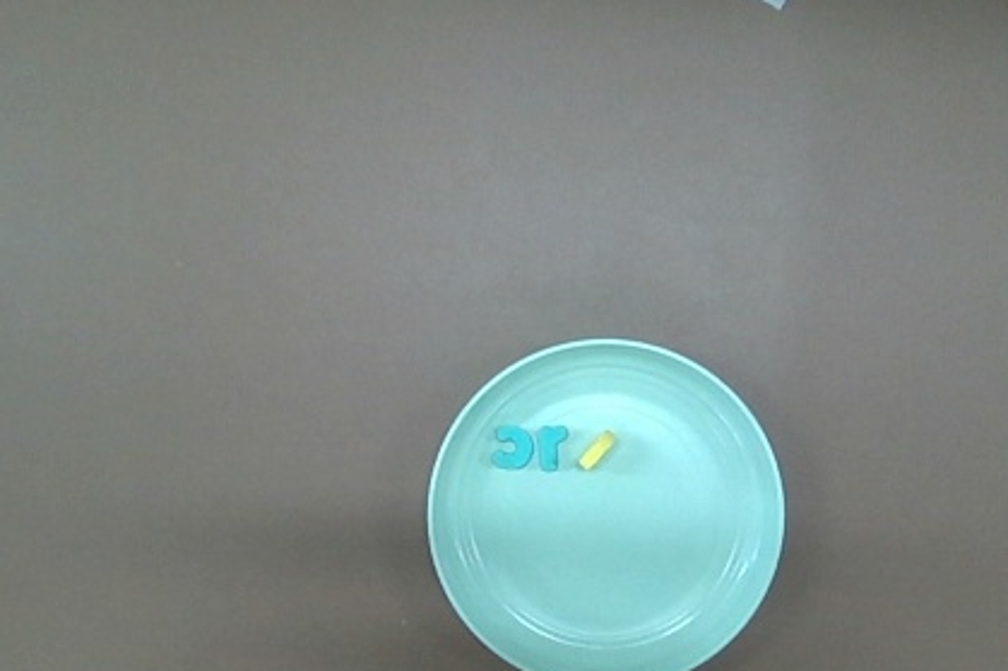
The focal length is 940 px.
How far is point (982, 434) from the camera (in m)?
0.533
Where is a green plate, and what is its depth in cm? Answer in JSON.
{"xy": [609, 571], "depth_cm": 53.8}
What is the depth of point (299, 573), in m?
0.552
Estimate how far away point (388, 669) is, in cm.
55.4
